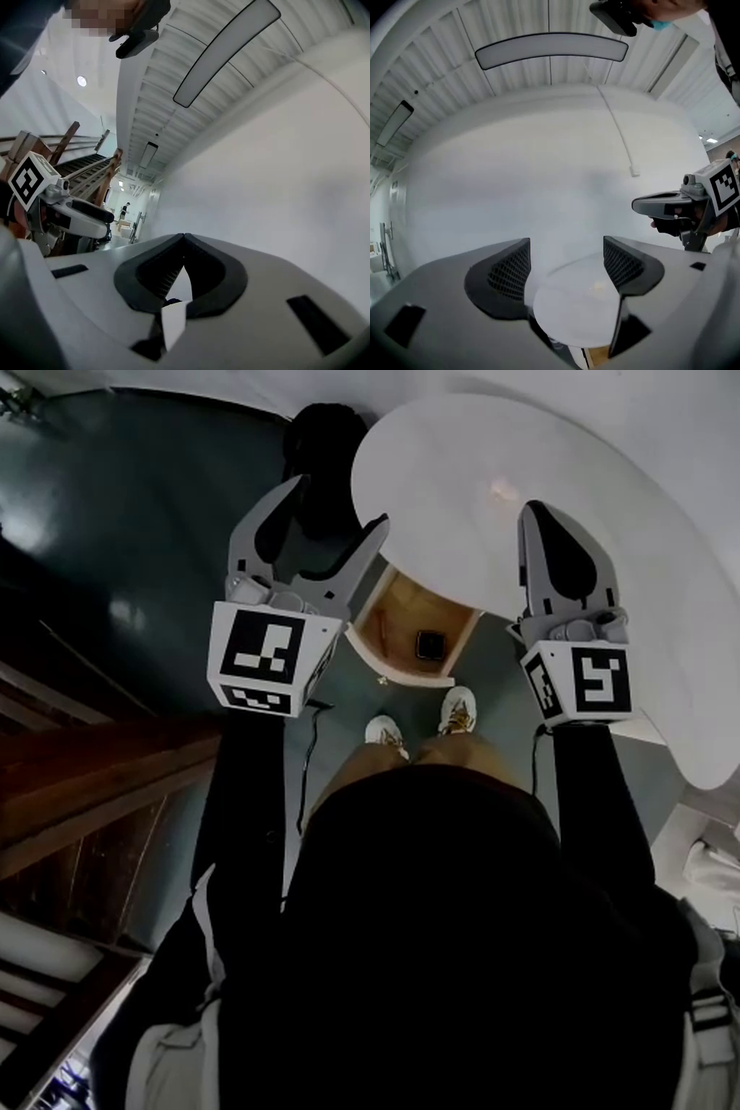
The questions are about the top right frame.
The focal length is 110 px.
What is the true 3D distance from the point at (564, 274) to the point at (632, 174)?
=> 36.2 inches
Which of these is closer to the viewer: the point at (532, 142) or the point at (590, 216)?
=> the point at (590, 216)
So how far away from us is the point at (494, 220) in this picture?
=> 29.8 inches
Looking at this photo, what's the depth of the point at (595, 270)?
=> 25.1 inches
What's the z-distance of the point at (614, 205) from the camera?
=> 28.1 inches
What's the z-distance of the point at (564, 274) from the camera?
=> 25.6 inches
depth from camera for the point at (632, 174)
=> 29.1 inches
